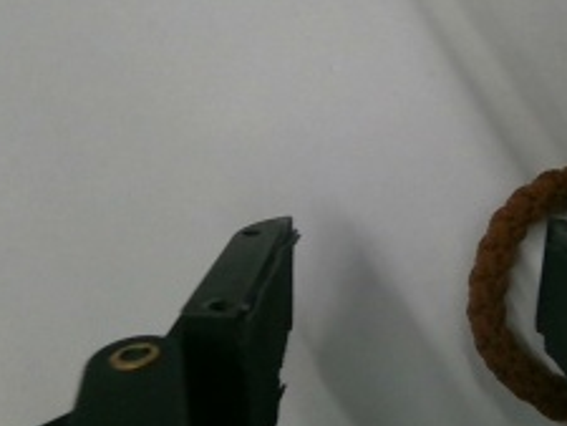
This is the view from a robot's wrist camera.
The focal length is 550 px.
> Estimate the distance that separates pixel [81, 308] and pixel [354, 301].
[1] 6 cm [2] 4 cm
[1]
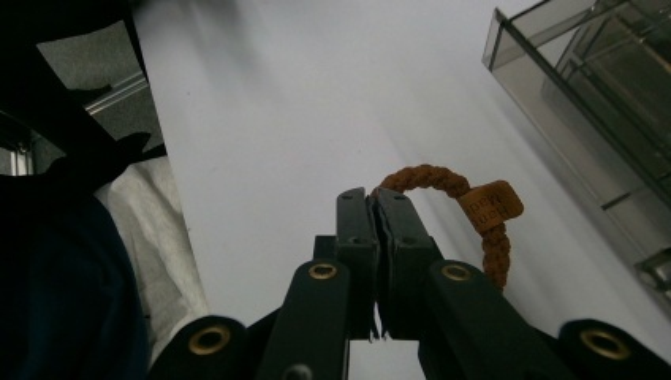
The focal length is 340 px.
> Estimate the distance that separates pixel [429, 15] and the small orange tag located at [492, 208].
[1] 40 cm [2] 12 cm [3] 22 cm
[3]
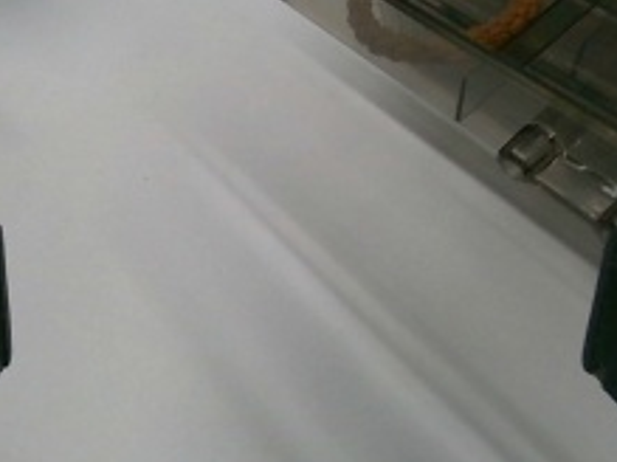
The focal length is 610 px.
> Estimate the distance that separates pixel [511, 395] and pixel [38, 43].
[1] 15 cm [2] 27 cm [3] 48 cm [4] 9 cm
[2]
